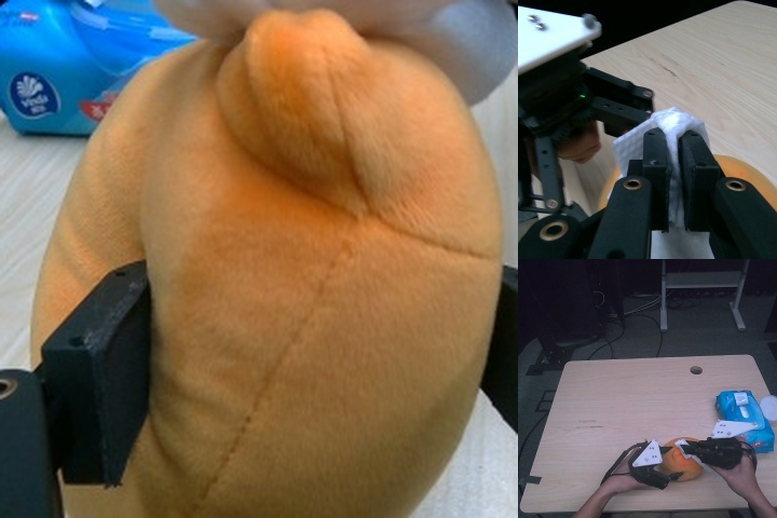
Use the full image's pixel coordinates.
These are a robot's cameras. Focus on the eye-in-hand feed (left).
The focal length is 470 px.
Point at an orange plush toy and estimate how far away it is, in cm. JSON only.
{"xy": [292, 292], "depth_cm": 6.9}
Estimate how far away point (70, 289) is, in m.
0.097
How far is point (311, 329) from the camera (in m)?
0.069
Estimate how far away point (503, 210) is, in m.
0.236
